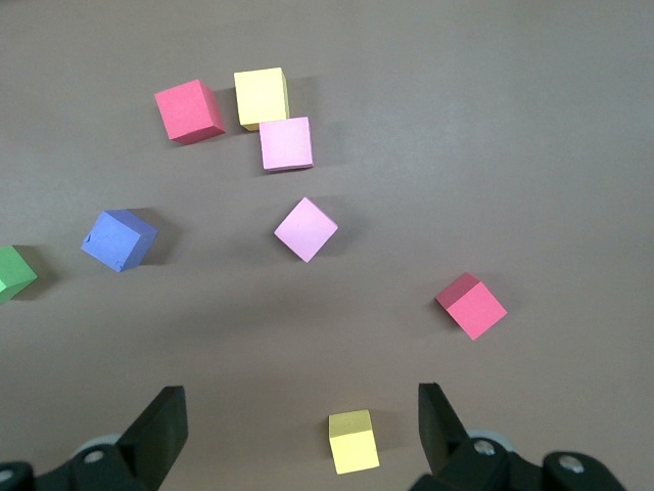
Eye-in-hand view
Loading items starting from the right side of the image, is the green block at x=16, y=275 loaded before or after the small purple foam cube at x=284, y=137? after
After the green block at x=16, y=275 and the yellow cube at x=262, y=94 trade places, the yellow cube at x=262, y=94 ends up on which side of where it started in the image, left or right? left
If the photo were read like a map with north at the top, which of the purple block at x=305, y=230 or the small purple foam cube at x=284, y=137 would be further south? the purple block
